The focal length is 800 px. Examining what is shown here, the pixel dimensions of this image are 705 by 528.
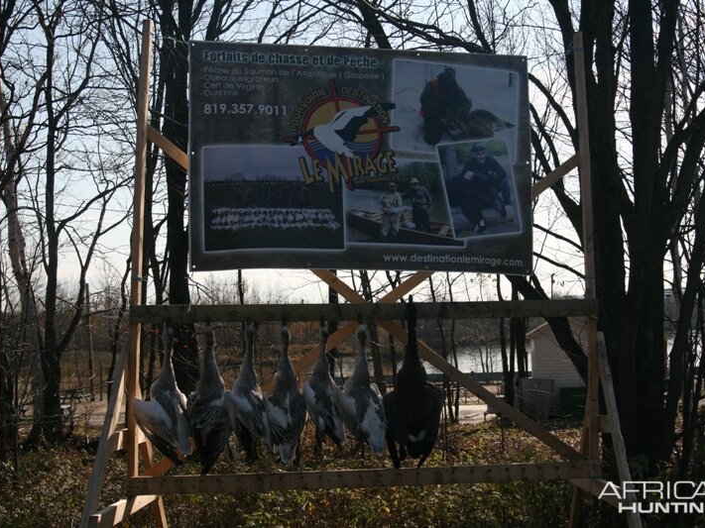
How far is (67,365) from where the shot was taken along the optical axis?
2957 cm

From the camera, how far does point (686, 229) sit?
6440 mm

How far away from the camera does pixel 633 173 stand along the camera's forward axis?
257 inches

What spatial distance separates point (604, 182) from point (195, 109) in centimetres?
329

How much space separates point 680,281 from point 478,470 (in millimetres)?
4306

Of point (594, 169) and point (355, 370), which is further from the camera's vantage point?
point (594, 169)

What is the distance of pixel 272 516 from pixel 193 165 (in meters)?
2.70

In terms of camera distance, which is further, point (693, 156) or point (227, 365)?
point (227, 365)

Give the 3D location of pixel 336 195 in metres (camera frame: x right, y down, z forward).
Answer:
(-0.10, -0.44, 5.10)

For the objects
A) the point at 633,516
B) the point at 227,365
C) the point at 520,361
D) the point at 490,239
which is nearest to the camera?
the point at 633,516

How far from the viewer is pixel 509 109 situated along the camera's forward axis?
212 inches

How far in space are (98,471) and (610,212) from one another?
4.27 meters

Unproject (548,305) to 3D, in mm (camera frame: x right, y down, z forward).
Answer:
(1199, 254, 4842)

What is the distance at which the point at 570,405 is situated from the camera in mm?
25176

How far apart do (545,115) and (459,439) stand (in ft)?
27.9

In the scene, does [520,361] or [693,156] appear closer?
[693,156]

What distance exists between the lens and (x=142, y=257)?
503 centimetres

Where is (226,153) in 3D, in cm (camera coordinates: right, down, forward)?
(-79, -70, 503)

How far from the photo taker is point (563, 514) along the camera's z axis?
19.4 ft

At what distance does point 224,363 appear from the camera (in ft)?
53.3

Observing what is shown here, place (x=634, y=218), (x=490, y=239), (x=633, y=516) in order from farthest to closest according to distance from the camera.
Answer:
(x=634, y=218) > (x=490, y=239) > (x=633, y=516)

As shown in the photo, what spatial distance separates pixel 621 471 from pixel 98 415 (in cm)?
2029

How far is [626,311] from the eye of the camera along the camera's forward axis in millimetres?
6010
